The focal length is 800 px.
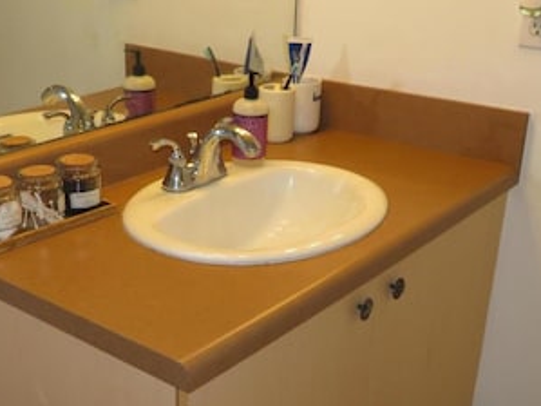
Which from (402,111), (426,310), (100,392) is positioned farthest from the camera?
(402,111)

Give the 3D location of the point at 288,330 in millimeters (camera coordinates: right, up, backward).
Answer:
(25, -176, -1102)

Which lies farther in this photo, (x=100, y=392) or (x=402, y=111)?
(x=402, y=111)

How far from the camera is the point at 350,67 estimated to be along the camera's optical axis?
6.05 ft

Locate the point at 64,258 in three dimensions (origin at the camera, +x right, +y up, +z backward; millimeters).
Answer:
(-313, -83, -1196)

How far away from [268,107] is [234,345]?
0.82 meters

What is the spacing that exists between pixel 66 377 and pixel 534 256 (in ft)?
3.43

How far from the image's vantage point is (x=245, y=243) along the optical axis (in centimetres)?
152

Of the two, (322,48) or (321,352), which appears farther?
(322,48)

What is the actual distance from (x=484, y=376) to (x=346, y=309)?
77 centimetres

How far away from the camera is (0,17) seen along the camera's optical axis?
1340 millimetres

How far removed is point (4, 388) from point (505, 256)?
108cm

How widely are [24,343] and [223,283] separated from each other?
0.31 m

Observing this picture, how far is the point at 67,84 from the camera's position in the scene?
1.47 metres

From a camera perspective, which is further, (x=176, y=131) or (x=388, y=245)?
(x=176, y=131)

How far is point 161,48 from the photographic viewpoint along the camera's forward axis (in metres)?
1.69

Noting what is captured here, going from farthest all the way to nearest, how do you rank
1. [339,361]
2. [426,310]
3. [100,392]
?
[426,310]
[339,361]
[100,392]

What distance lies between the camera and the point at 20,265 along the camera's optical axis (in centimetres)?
116

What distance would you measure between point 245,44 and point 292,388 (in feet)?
3.07

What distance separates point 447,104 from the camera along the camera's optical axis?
1.73m

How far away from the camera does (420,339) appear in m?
1.53

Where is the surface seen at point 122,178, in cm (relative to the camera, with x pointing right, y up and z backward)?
(-28, 5, -151)

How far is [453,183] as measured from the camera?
158 cm
